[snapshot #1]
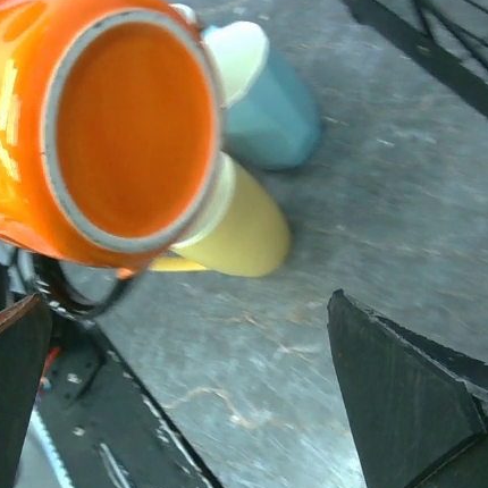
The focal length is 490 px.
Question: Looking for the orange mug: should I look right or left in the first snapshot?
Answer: left

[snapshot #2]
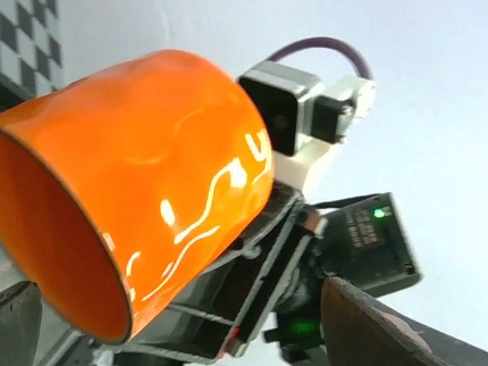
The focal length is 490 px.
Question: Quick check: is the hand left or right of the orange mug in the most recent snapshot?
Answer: right

